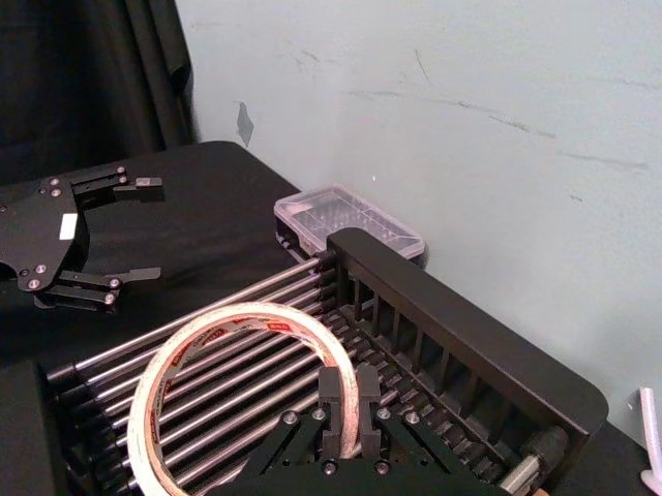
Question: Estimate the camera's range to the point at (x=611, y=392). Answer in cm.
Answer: The camera is 29.0 centimetres from the point at (x=611, y=392).

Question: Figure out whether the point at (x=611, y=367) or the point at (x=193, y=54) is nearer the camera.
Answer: That would be the point at (x=611, y=367).

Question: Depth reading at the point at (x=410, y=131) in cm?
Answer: It's 36.9 centimetres away.

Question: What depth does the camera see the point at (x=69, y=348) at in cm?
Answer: Looks like 35.5 centimetres.

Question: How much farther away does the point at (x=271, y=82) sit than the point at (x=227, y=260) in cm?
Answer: It's 10.7 centimetres farther away.

